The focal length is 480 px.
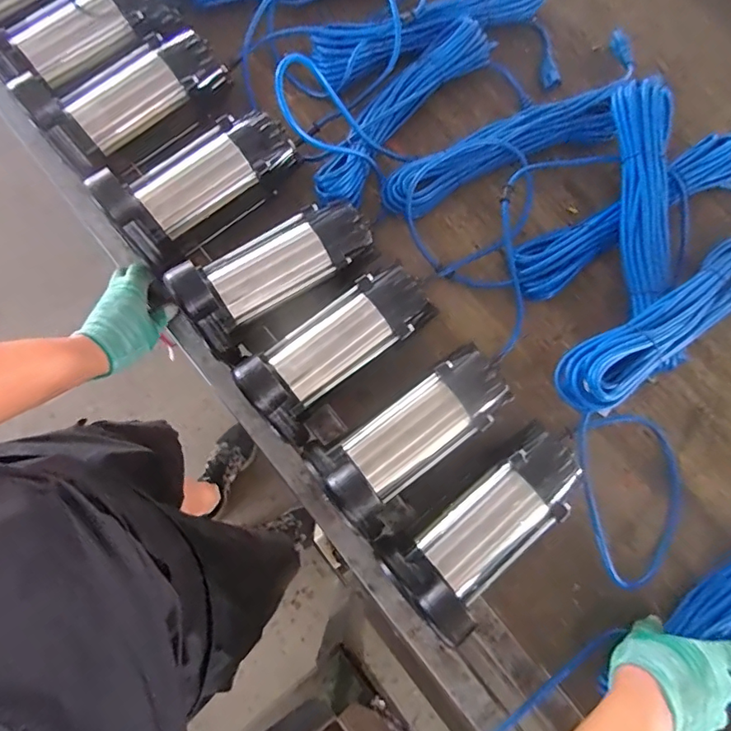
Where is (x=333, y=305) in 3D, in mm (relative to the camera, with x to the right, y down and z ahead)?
(-37, -69, 553)

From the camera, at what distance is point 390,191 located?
62.2 centimetres

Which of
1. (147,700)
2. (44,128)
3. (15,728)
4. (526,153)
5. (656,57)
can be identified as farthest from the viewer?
(656,57)

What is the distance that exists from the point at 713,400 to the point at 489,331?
0.957 ft

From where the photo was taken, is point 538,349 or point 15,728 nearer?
point 15,728

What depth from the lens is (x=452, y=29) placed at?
0.66 meters

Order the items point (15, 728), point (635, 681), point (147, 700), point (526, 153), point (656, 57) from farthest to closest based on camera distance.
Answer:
point (656, 57)
point (526, 153)
point (635, 681)
point (147, 700)
point (15, 728)

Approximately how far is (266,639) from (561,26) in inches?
56.40

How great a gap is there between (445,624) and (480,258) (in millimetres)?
434

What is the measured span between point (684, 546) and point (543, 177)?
0.51m

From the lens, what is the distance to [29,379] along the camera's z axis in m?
0.44

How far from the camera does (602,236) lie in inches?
24.00

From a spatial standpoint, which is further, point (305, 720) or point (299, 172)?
point (299, 172)

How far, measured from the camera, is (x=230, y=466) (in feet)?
4.24

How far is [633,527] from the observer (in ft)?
1.93

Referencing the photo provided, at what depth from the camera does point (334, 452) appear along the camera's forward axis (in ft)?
1.65

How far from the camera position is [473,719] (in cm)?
55.1

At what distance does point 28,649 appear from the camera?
262mm

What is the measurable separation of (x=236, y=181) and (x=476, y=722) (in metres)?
0.69

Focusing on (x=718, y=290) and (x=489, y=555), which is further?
(x=718, y=290)

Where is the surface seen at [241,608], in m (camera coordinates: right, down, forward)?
(-0.159, 0.311, 0.620)

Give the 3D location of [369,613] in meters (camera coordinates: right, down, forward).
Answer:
(0.010, 0.595, 1.163)

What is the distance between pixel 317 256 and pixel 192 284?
0.16m
